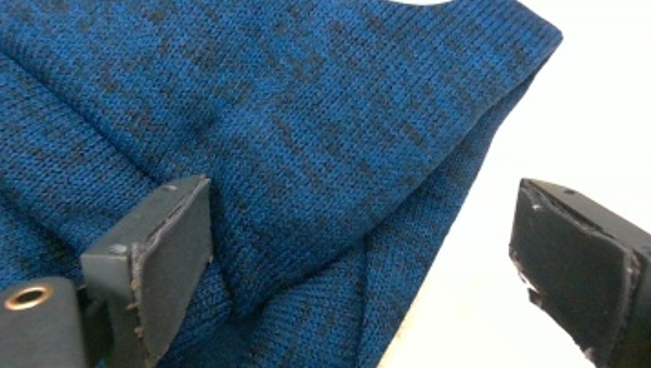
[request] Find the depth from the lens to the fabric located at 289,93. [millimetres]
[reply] 113 mm
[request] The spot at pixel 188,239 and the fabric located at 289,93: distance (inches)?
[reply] 2.0 in
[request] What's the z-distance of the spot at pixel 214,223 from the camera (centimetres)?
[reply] 10.2 cm
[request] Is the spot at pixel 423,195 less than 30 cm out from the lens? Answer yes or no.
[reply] yes
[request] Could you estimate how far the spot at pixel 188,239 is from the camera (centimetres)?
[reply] 8.4 cm
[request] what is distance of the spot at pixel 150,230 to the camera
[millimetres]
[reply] 72 mm
